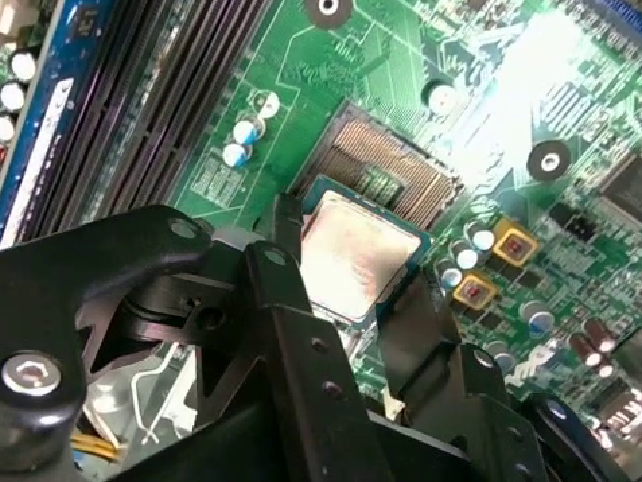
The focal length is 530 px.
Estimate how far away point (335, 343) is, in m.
0.091
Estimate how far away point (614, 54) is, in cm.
14.0
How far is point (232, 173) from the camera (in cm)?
15.8
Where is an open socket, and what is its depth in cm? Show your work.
Location: (389, 160)
Opposite edges: (317, 143), (438, 221)
Apparent size = sqrt((438 - 317)^2 + (221 - 143)^2) = 144 px
Actual size: about 4.4 cm
Depth = focal length * actual size / apparent size = 530 * 4.4 / 144 = 16.2 cm
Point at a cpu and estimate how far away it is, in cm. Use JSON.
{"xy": [355, 249], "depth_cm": 15.5}
